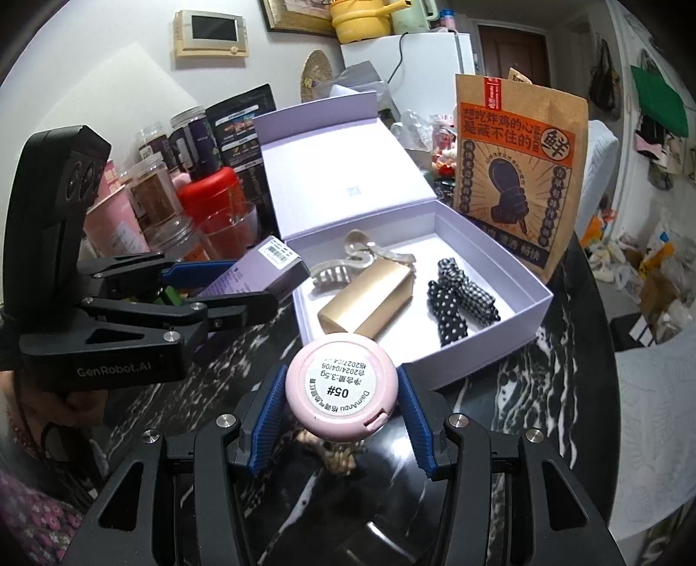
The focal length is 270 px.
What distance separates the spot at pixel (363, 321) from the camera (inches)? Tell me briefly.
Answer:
The spot at pixel (363, 321) is at a depth of 9.1in.
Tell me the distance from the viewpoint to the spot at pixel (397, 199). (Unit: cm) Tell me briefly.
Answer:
The range from the camera to the spot at pixel (397, 199) is 34.4cm.
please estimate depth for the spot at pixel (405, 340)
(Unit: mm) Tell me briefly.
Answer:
Seen from the camera, the spot at pixel (405, 340) lies at a depth of 255mm.
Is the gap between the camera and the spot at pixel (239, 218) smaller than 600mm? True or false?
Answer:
true
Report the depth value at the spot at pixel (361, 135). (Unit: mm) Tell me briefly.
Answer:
From the viewpoint of this photo, the spot at pixel (361, 135) is 393mm away.
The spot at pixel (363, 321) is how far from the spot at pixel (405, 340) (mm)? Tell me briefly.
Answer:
The distance of the spot at pixel (405, 340) from the spot at pixel (363, 321) is about 53mm.
